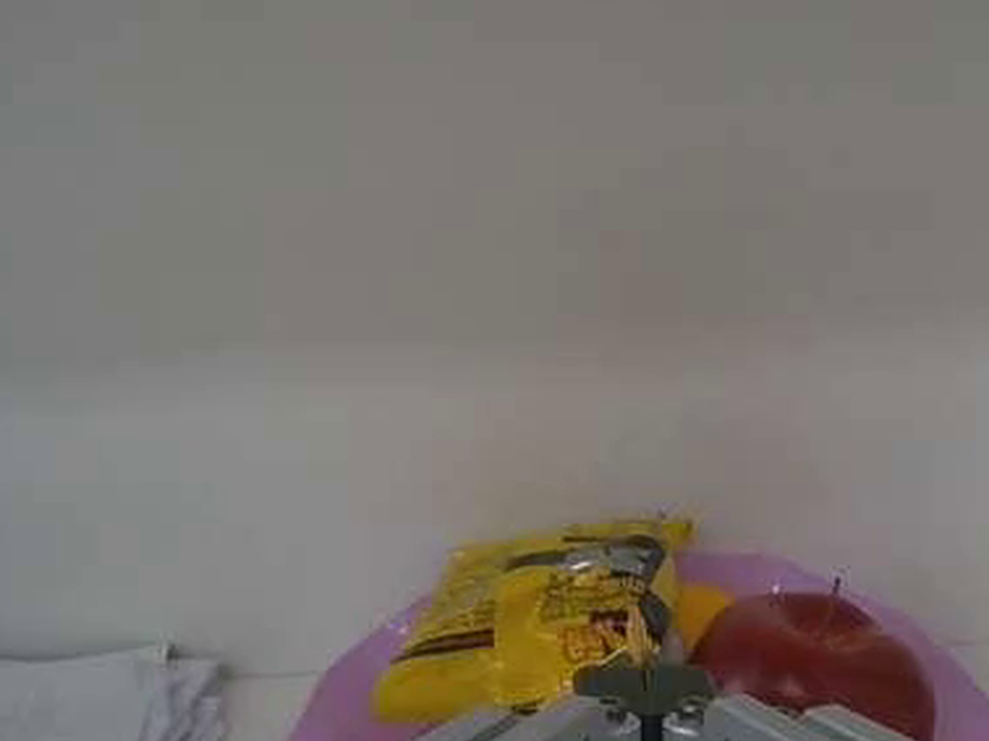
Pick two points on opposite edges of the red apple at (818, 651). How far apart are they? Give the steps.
Physical span ≈ 6.4 cm
Endpoints: (710, 626), (924, 677)
Span in the image = √((924 − 710)² + (677 − 626)²) = 220 px
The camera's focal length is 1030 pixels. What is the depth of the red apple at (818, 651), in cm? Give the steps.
Distance = focal length × physical span ÷ span in the image = 1030 × 6.4 ÷ 220 = 30.0 cm
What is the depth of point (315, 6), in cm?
34.1
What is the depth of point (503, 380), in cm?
39.0
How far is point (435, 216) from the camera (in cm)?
36.6
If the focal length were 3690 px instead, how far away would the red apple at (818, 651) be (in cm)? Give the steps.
Distance = focal length × physical span ÷ span in the image = 3690 × 6.4 ÷ 220 = 107.3 cm
